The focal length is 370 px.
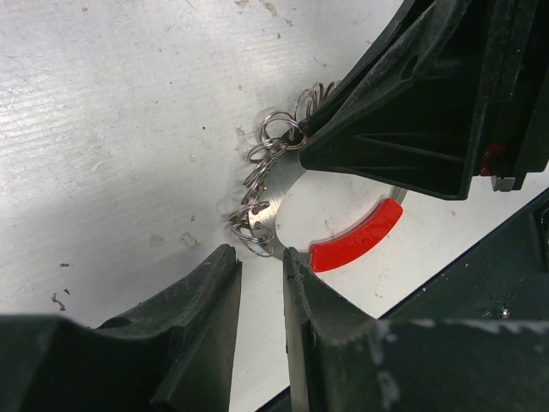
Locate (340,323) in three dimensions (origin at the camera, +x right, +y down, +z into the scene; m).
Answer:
(0.013, 0.023, 0.073)

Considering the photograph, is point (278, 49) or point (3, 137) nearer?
point (3, 137)

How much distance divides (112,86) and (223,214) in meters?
0.079

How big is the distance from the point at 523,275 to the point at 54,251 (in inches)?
15.89

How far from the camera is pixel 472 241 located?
0.318m

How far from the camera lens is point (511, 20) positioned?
0.100m

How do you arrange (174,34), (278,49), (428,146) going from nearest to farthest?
(428,146) < (174,34) < (278,49)

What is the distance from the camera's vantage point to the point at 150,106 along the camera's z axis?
17.3cm

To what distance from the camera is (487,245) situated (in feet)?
1.086

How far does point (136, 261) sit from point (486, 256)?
0.988ft

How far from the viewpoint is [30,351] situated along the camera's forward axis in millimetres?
31

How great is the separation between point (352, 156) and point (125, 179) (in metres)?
0.106

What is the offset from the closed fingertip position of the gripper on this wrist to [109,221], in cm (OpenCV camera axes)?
(-6.8, -1.2, 1.6)

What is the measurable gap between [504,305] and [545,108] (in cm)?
29.3

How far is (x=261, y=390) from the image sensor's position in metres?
0.213

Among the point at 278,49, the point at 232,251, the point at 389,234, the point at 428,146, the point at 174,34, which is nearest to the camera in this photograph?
the point at 232,251

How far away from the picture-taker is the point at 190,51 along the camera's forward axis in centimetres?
18.1

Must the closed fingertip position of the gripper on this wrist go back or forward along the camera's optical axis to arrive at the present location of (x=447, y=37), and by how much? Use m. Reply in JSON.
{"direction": "back", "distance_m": 0.037}

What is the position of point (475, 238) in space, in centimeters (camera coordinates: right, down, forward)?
(17.4, 2.8, 32.1)

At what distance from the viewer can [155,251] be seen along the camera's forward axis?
177 millimetres

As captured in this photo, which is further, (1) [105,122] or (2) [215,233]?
(2) [215,233]

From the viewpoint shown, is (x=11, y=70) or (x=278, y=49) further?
(x=278, y=49)

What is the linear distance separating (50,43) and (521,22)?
0.167m

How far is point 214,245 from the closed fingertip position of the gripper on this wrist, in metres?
0.050

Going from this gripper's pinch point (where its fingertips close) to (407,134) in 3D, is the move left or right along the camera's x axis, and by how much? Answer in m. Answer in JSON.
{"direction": "right", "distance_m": 0.063}

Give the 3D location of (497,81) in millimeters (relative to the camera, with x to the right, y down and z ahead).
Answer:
(69, -39, 115)

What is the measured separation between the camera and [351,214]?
242mm
